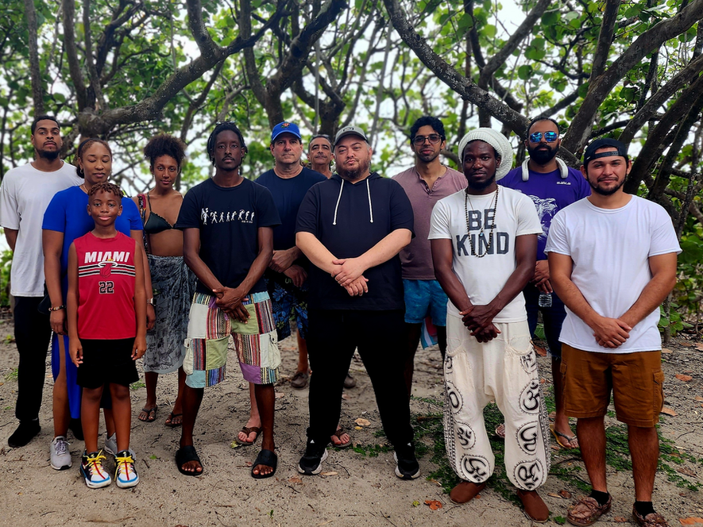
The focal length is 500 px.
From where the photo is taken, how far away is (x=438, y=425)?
400cm

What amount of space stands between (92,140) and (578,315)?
3225 mm

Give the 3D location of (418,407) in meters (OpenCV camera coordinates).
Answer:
(0.58, 1.26, 4.41)

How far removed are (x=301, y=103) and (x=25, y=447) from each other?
9.77 metres

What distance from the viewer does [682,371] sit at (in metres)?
5.29

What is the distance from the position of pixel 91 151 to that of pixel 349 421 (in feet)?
9.13

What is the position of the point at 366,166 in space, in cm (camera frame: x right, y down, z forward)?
(10, -64, 333)

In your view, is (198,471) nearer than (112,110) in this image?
Yes

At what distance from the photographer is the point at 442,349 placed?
394 centimetres

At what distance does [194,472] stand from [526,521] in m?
2.02

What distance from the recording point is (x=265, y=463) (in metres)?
3.27

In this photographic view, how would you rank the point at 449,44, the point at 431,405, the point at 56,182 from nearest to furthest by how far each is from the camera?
the point at 56,182
the point at 431,405
the point at 449,44

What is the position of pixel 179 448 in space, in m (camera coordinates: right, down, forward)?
(-1.19, 1.28, 3.46)

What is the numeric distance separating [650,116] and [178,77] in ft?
15.3

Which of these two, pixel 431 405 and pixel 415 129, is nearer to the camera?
pixel 415 129

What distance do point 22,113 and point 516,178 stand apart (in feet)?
32.4

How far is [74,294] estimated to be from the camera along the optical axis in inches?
119

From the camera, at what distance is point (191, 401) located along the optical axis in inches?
131

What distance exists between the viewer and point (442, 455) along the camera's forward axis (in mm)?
3525

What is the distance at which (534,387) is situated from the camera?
2805 millimetres

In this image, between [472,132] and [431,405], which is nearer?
[472,132]

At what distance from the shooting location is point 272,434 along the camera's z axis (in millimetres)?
3384

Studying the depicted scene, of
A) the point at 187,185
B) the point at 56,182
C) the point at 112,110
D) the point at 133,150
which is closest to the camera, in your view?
the point at 56,182
